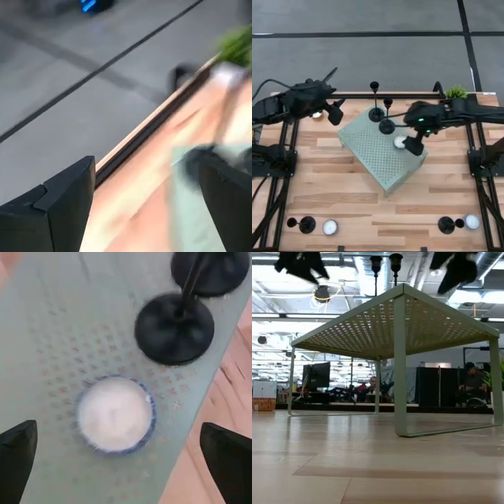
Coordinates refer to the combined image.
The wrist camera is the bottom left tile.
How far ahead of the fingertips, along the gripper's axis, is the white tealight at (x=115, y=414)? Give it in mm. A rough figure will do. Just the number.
70
